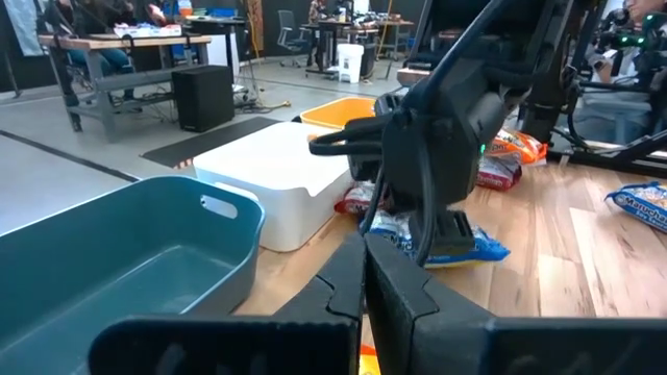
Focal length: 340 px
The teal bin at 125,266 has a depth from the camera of 31.7 cm.
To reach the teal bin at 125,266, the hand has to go left.
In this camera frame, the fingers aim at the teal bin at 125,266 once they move down.
